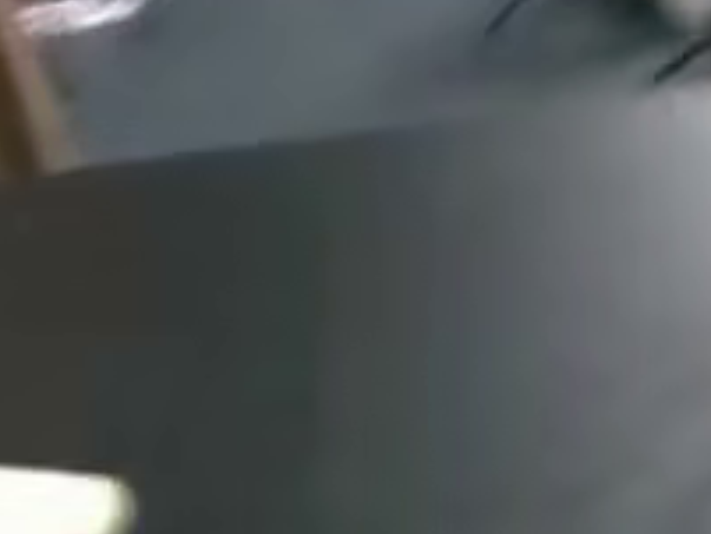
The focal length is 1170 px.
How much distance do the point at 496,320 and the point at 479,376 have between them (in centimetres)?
3.6

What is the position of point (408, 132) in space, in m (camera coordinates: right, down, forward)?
(0.023, -0.066, 0.604)

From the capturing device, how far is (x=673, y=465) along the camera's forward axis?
1.132 feet

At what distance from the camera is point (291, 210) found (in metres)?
0.550

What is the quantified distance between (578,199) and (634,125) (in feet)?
0.234

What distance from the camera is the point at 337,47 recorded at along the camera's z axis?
3.670 metres

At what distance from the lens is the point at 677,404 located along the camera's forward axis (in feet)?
1.215

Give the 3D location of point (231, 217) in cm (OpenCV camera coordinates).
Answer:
(-6.0, -2.4, 55.8)

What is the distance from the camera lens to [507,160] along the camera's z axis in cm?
55.4

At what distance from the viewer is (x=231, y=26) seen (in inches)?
164.24

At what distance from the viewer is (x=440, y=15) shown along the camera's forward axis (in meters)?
3.743

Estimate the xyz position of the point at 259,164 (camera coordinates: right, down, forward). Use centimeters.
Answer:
(-5.1, -5.3, 61.1)

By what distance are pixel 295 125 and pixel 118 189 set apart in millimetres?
2526

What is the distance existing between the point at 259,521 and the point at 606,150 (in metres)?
0.263

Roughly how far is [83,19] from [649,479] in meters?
4.555

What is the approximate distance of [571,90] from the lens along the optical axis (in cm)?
294.0

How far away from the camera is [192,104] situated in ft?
11.394
